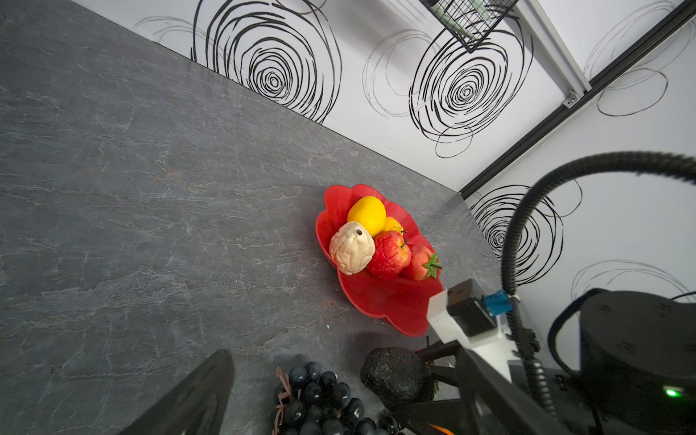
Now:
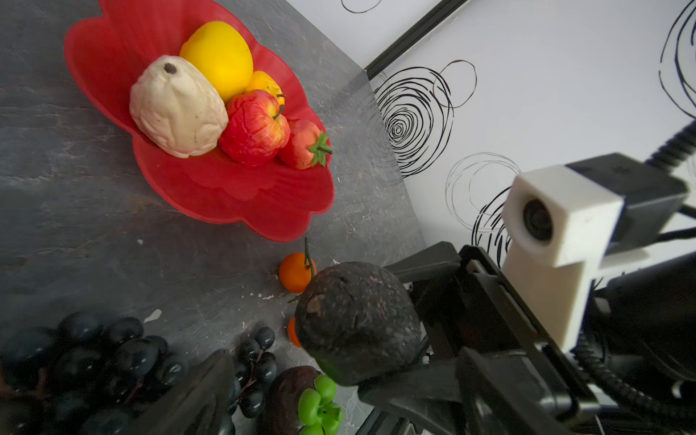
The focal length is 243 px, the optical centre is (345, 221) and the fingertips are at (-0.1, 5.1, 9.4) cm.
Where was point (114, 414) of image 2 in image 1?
[336, 423]
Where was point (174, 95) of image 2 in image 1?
[356, 243]
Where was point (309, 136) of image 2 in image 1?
[424, 256]
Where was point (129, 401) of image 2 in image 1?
[337, 422]
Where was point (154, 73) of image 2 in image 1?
[349, 234]
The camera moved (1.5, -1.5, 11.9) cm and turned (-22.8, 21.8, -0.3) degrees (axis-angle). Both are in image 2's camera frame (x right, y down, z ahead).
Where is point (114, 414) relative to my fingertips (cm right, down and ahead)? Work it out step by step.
Match in image 1: (336, 423)
Lens distortion: small
With the camera's turn undone = (336, 423) rotated by (22.8, -21.8, 0.3) degrees = (248, 303)
Parallax in x = 248 - 114 = 134 px
Pixels from centre = 248 - 345 = -97 px
Depth = (focal length * move right - pixels from centre * move ahead) / parallax = (243 * 1.5 - (-97) * 11.9) / 134 = (364.5 - (-1154.3)) / 134 = 1518.8 / 134 = 11.3 cm
Right of the camera ~ -10.8 cm
Down from the camera ~ 8.4 cm
From the fingertips = (right, down, depth) - fingertips = (-10.8, 8.4, 11.3) - (-0.1, 5.1, 9.4) = (-10.7, 3.3, 1.9) cm
Between the fingers? no
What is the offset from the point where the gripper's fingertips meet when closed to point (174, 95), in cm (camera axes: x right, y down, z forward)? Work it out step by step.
Match in image 1: (356, 243)
Lens distortion: small
With the camera's turn undone = (356, 243) rotated by (22.8, -21.8, 0.3) degrees = (257, 141)
Parallax in x = 257 - 174 = 83 px
Pixels from centre = 257 - 345 = -88 px
Depth = (focal length * move right - pixels from centre * move ahead) / parallax = (243 * 1.5 - (-88) * 11.9) / 83 = (364.5 - (-1047.2)) / 83 = 1411.7 / 83 = 17.0 cm
Right of the camera ~ -12.0 cm
Down from the camera ~ -8.2 cm
From the fingertips = (right, down, depth) - fingertips = (-12.0, -8.2, 17.0) - (-0.1, 5.1, 9.4) = (-11.9, -13.3, 7.6) cm
Between the fingers? no
